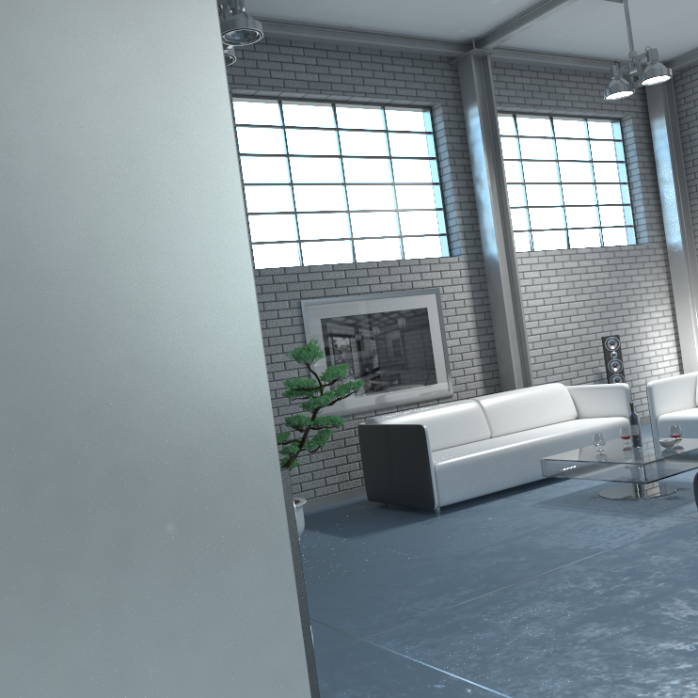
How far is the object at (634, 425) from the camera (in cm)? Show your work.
Edge pixels: (631, 403), (637, 447)
True span ~ 31.5 cm
Span in pixels = sqrt((637 - 631)**2 + (447 - 403)**2) = 44 px
Focal length ~ 830 px
Distance from the camera = focal length * true span / span in pixels = 830 * 31.5 / 44 = 594.2 cm
